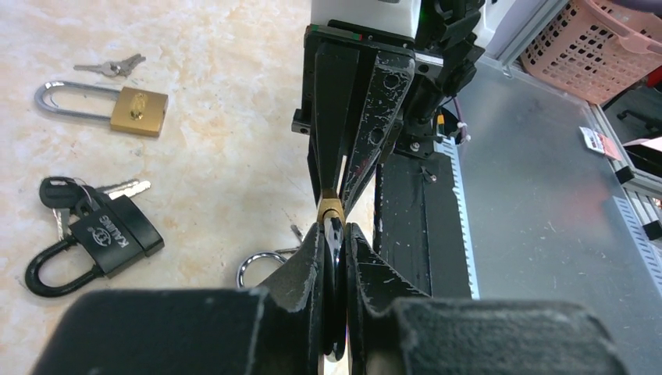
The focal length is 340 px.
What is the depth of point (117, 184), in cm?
31.6
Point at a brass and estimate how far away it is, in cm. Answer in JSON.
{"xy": [139, 112], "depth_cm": 35.1}
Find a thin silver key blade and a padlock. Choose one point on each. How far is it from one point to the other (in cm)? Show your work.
Thin silver key blade: pixel (137, 189), depth ≈ 31.9 cm
Padlock: pixel (115, 233), depth ≈ 26.8 cm
Offset in the image plane ≈ 3.8 cm
Depth offset = 31.9 − 26.8 = 5.1 cm
Total distance = √(offset in the image plane² + depth offset²) = √(3.8² + 5.1²) = 6.4 cm
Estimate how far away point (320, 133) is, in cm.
19.8
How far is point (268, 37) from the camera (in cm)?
52.0
